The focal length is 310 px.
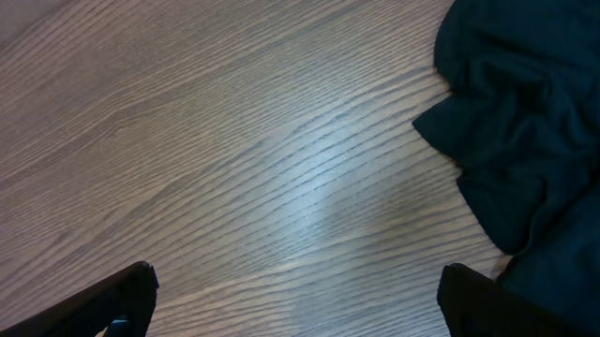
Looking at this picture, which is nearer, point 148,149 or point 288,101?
point 288,101

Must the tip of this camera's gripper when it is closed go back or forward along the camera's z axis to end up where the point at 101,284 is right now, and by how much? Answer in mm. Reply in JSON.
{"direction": "back", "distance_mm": 20}

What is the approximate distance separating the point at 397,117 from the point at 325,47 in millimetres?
99

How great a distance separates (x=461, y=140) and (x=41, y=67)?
48.0 cm

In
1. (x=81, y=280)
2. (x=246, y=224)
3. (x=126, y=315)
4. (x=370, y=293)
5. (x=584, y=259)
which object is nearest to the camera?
(x=126, y=315)

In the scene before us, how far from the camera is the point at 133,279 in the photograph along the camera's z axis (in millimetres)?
83

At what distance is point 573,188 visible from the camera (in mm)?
234

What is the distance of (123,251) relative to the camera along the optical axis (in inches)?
13.59

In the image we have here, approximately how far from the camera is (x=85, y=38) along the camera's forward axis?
1.174 ft

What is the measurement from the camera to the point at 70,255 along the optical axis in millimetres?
360

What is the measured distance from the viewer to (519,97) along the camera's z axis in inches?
9.53

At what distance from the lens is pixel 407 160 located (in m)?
0.284

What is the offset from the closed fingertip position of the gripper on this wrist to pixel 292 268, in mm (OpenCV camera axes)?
(-5, 67, 211)

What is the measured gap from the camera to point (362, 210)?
0.292m

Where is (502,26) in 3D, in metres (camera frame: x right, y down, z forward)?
(0.168, -0.115, 0.246)

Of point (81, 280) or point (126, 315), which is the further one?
point (81, 280)

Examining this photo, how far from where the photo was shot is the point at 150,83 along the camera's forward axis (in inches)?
13.38

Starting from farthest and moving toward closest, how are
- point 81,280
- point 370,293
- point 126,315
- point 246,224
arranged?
1. point 81,280
2. point 246,224
3. point 370,293
4. point 126,315

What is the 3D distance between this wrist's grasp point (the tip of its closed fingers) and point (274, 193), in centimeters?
21.7

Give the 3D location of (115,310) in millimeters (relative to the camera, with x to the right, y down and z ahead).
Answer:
(-45, 36, 75)

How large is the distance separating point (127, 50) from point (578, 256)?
1.537 feet

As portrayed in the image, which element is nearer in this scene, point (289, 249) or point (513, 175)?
point (513, 175)

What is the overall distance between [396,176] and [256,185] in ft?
0.454

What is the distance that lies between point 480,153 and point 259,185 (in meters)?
0.204

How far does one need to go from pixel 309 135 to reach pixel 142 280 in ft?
0.762

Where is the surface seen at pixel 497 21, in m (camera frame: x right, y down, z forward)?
(0.165, -0.120, 0.248)

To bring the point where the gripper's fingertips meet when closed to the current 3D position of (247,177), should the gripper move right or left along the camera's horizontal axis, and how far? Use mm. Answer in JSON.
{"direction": "left", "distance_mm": 51}
